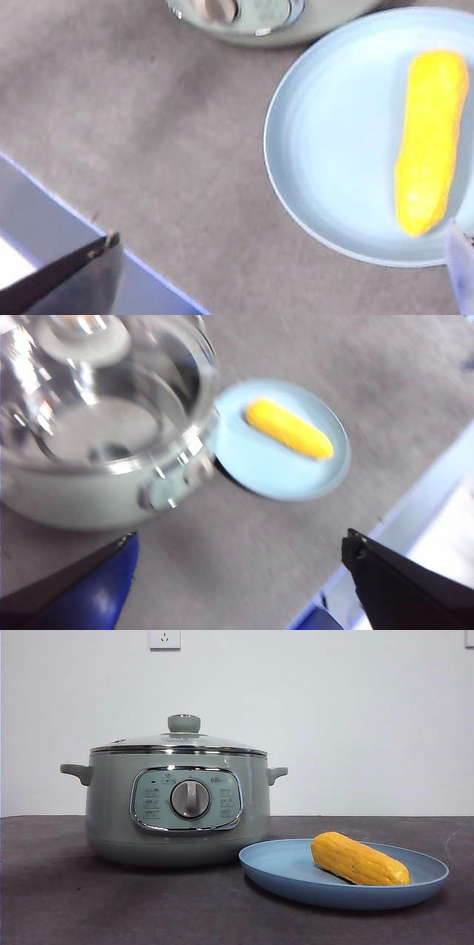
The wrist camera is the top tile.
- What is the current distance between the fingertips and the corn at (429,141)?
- Approximately 20.1 centimetres.
